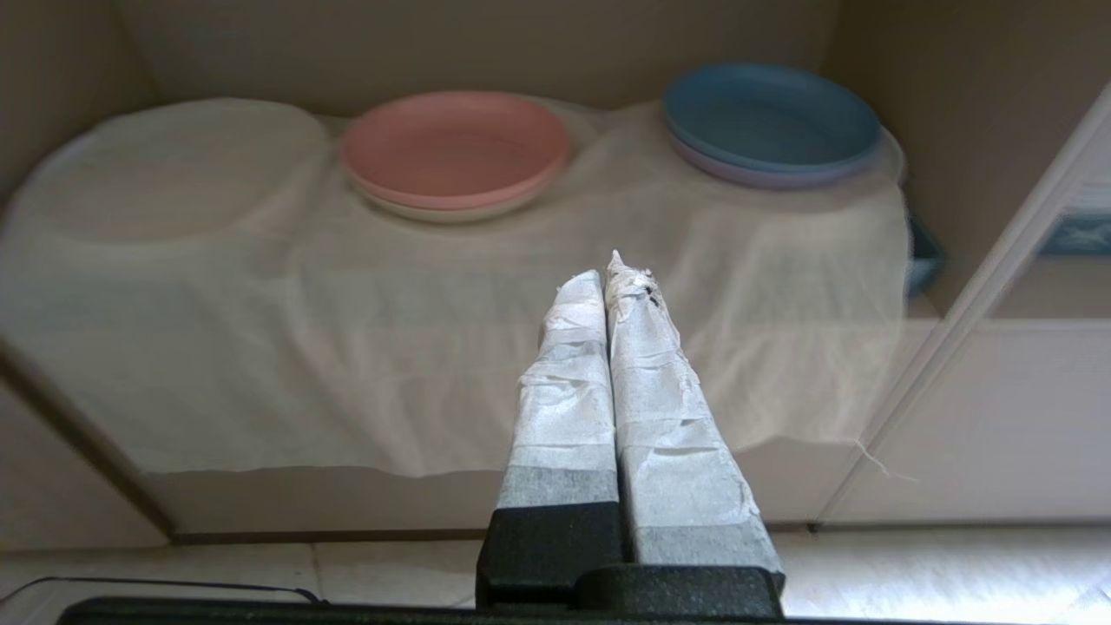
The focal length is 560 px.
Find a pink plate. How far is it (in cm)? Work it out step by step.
Position in the image: (456, 148)
Opposite edges: (342, 157), (570, 157)
Apparent span = 570 − 342 = 228 px
Real span ≈ 18.5 cm
Distance = focal length × real span ÷ apparent span = 560 × 18.5 ÷ 228 = 45.4 cm
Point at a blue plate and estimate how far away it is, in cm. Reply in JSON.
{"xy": [772, 118], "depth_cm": 53.2}
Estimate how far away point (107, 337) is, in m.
0.44
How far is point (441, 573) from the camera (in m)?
0.69
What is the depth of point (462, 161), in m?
0.49
